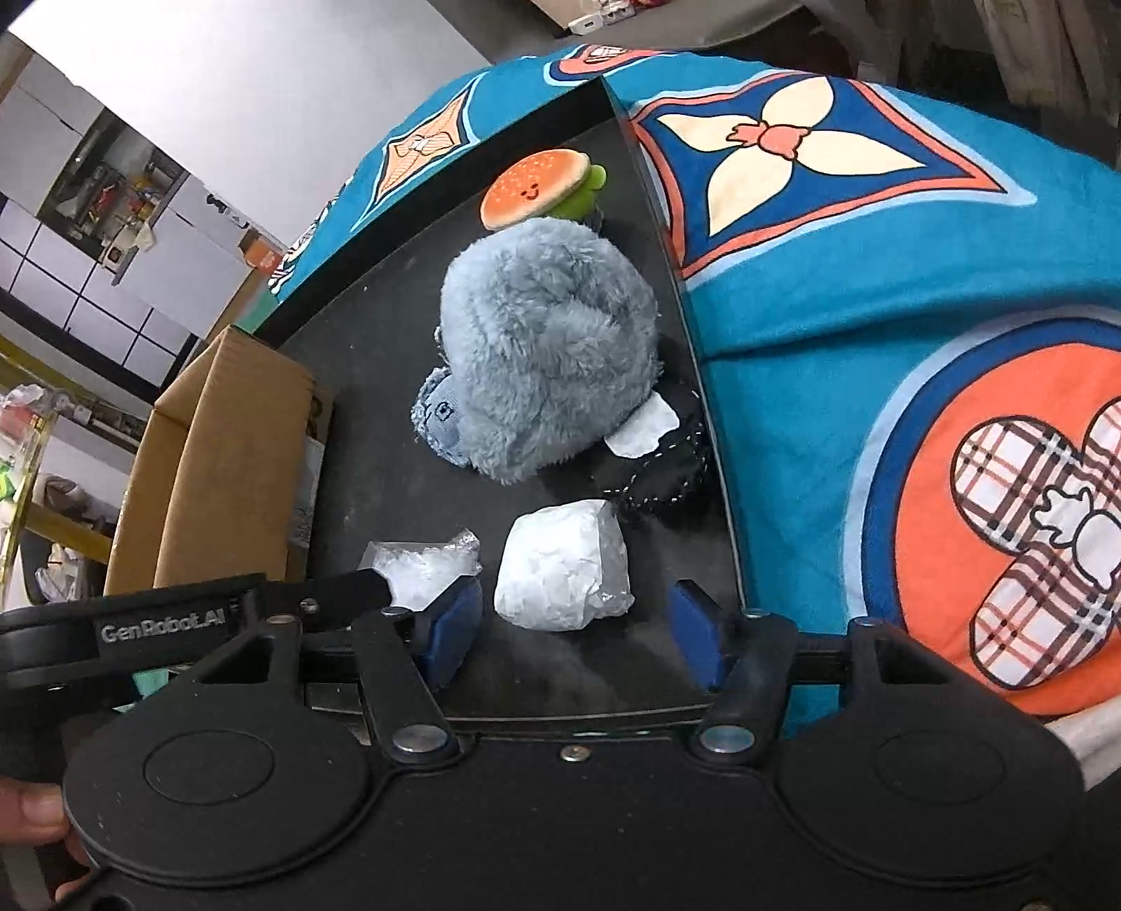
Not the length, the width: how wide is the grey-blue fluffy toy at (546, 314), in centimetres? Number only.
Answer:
7.6
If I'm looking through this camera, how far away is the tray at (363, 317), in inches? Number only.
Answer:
14.8
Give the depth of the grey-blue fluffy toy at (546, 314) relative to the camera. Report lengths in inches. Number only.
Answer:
6.4
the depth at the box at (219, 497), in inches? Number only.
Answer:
9.4
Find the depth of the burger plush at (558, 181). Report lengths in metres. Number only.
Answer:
0.214
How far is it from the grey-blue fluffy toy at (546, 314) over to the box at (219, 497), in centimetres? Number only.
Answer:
21.2
